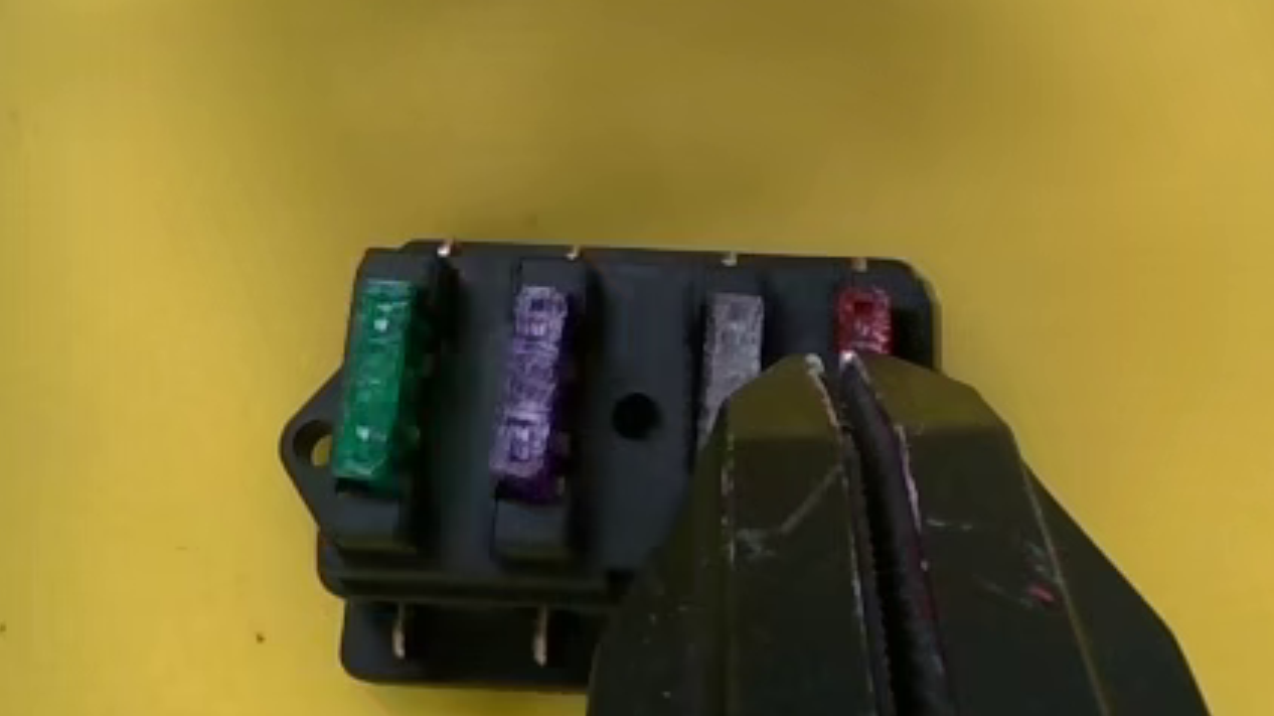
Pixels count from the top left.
Measure the green fuse at column 378, row 427 for me, longest side. Roughly is fine. Tell me briefly. About 2 centimeters.
Distance of the red fuse at column 861, row 312 from the lens? Roughly is fine. Tell me briefly. Its depth is about 12 centimeters.
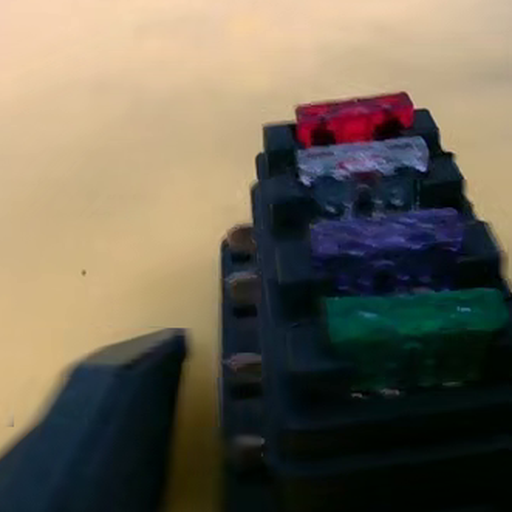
Distance of the purple fuse at column 409, row 249 from the lens? Roughly is fine. Tell me briefly. Its depth is about 8 centimeters.
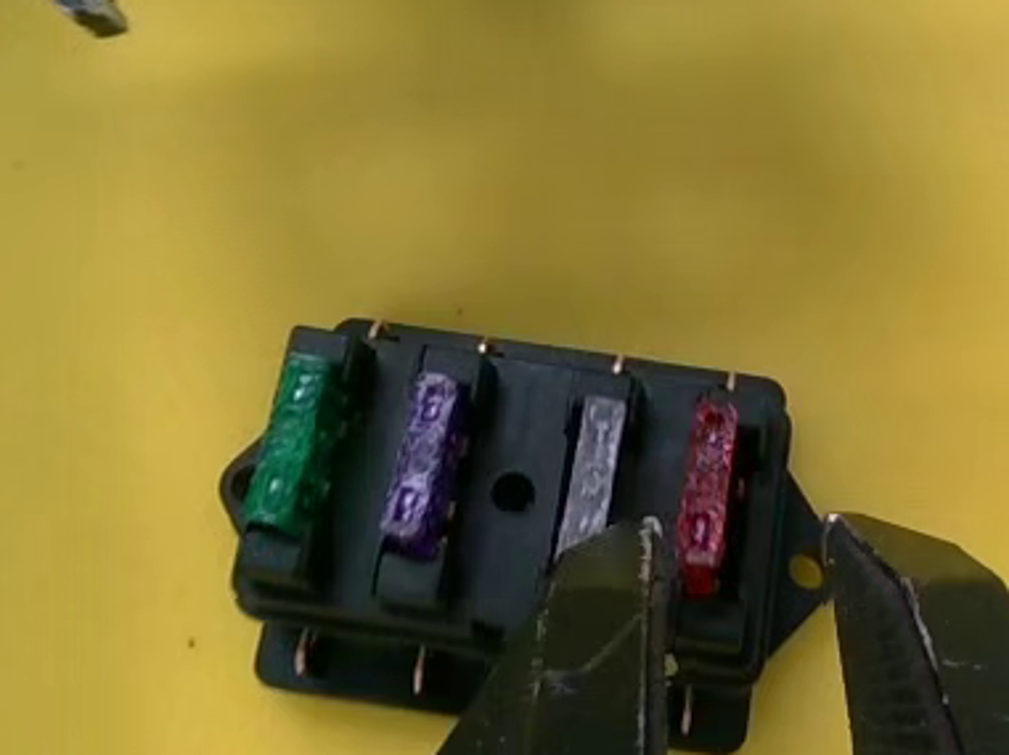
Distance of the green fuse at column 292, row 472 from the lens? Roughly is fine. Tell me briefly. Its depth is about 12 centimeters.
